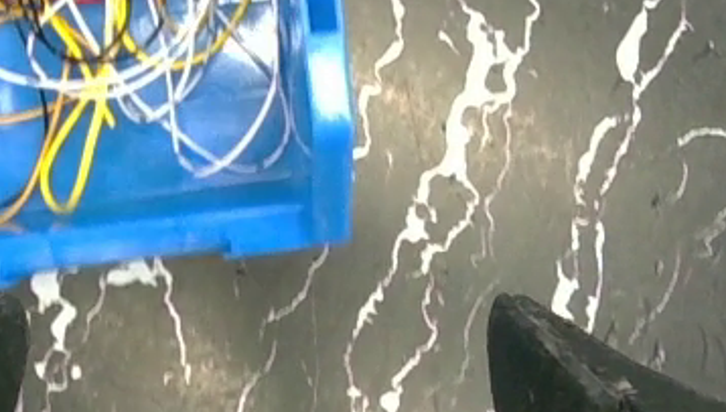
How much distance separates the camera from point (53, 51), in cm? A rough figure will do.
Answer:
About 29 cm from the camera.
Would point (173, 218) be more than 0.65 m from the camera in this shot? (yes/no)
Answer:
No
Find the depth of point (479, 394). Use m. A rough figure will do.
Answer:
Somewhere near 0.35 m.
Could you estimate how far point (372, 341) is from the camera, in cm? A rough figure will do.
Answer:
It's 35 cm away.
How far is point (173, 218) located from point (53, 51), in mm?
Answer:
About 71 mm.
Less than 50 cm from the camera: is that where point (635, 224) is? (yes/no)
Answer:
Yes
